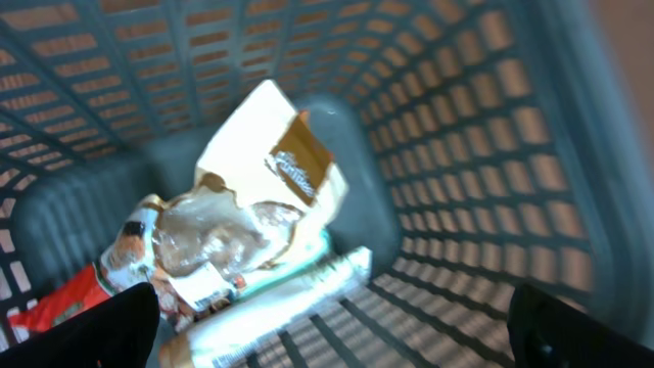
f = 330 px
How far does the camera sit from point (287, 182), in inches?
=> I'd say 12.2 in.
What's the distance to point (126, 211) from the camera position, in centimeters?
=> 32.9 cm from the camera.
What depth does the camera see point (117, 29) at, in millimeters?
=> Its depth is about 180 mm.
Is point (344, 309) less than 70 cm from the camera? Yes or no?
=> Yes.
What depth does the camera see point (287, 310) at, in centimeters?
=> Approximately 31.8 cm.
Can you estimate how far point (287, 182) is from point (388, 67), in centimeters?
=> Around 14.7 cm.
